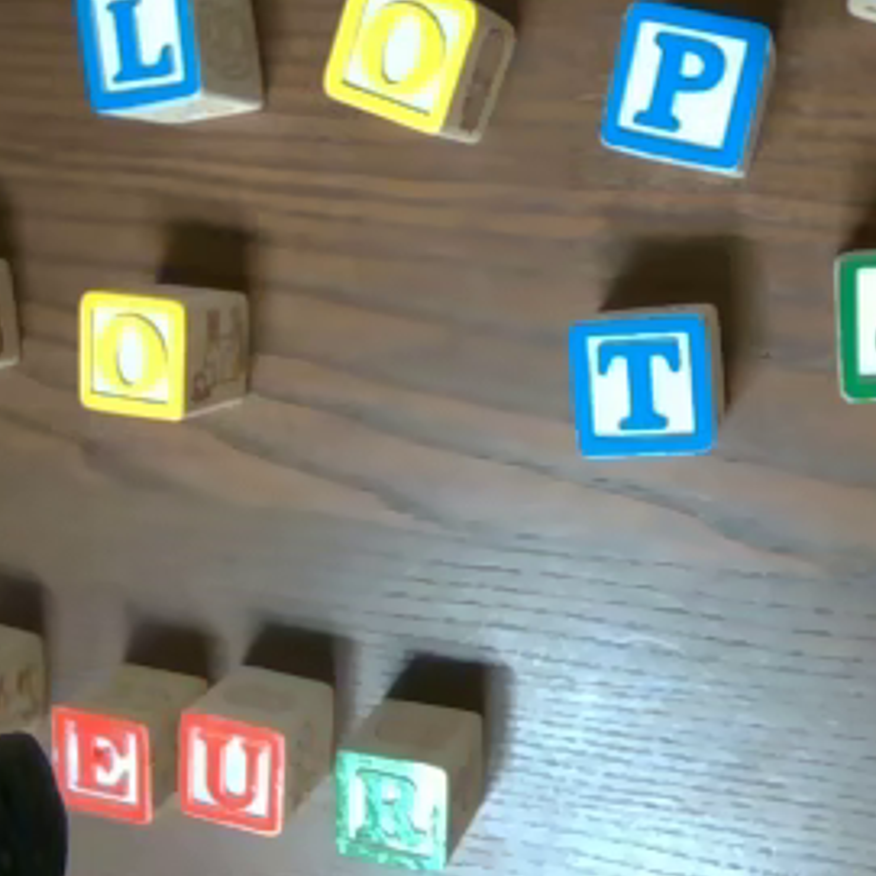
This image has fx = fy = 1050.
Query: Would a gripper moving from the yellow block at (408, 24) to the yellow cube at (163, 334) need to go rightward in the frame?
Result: no
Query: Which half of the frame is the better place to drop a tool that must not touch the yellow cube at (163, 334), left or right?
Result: right
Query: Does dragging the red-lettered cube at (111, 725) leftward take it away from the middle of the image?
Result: yes
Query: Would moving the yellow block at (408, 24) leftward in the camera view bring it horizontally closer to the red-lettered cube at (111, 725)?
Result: yes
